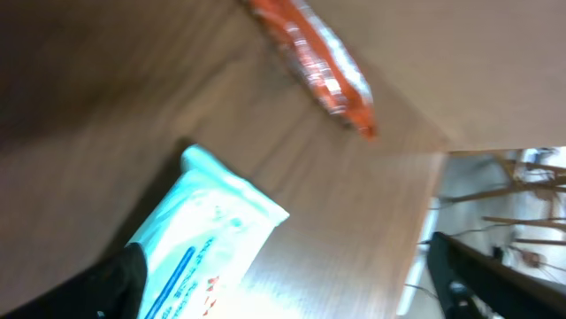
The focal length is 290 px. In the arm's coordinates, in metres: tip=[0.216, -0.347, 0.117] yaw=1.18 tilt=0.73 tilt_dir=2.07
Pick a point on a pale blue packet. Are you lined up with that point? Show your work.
Pale blue packet: at (205, 238)
Where the gripper would land if lowered vertically: (199, 227)
Offset right in the picture ≈ 0.004 m
Offset up in the picture ≈ -0.008 m
Picture right, in the arm's axes = (cos(yaw), sin(yaw)) = (cos(1.18), sin(1.18)) = (0.381, 0.925)
Picture up, in the arm's axes = (-sin(yaw), cos(yaw)) = (-0.925, 0.381)
Move = offset right × picture right + offset up × picture up = 0.004 × (0.381, 0.925) + (-0.008) × (-0.925, 0.381) = (0.009, 0.001) m
Target = tip + move = (0.216, -0.347) + (0.009, 0.001) = (0.225, -0.346) m
Length of the move = √(0.009² + 0.001²) = 0.009 m
Lined up (within 0.02 m)? 0.009 < 0.02, so yes
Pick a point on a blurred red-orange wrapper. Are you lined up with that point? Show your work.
Blurred red-orange wrapper: at (311, 54)
Where the gripper would land if lowered vertically: (199, 227)
Offset right in the picture ≈ 0.089 m
Offset up in the picture ≈ 0.143 m
Picture right, in the arm's axes = (cos(yaw), sin(yaw)) = (cos(1.18), sin(1.18)) = (0.381, 0.925)
Picture up, in the arm's axes = (-sin(yaw), cos(yaw)) = (-0.925, 0.381)
Move = offset right × picture right + offset up × picture up = 0.089 × (0.381, 0.925) + 0.143 × (-0.925, 0.381) = (-0.098, 0.137) m
Target = tip + move = (0.216, -0.347) + (-0.098, 0.137) = (0.118, -0.210) m
Length of the move = √((-0.098)² + 0.137²) = 0.168 m
Lined up (within 0.02 m)? 0.168 ≥ 0.02, so no
